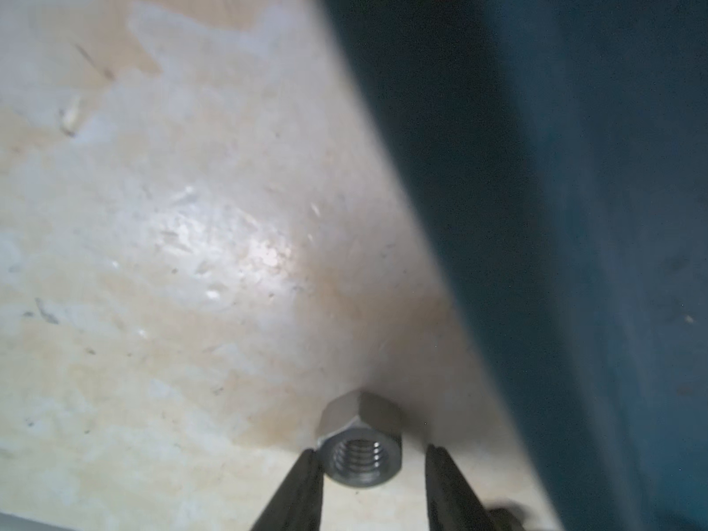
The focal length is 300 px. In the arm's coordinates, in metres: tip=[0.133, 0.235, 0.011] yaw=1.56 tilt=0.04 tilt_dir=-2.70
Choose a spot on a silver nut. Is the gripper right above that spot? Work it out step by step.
Silver nut: pixel (359, 432)
Spot straight below the gripper: (377, 451)
Gap right in the image: about -0.005 m
Gap up in the image: about 0.016 m
Image right, in the arm's axes = (cos(yaw), sin(yaw)) = (cos(1.56), sin(1.56)) = (0.011, 1.000)
Image up, in the arm's axes = (-sin(yaw), cos(yaw)) = (-1.000, 0.011)
Move = gap right * image right + gap up * image up = -0.005 * (0.011, 1.000) + 0.016 * (-1.000, 0.011) = (-0.016, -0.005) m
Goal = tip + move = (0.133, 0.235) + (-0.016, -0.005) = (0.117, 0.230) m
Length of the move = sqrt((-0.016)^2 + (-0.005)^2) = 0.017 m
Lined up (within 0.02 m)? 0.017 < 0.02, so yes
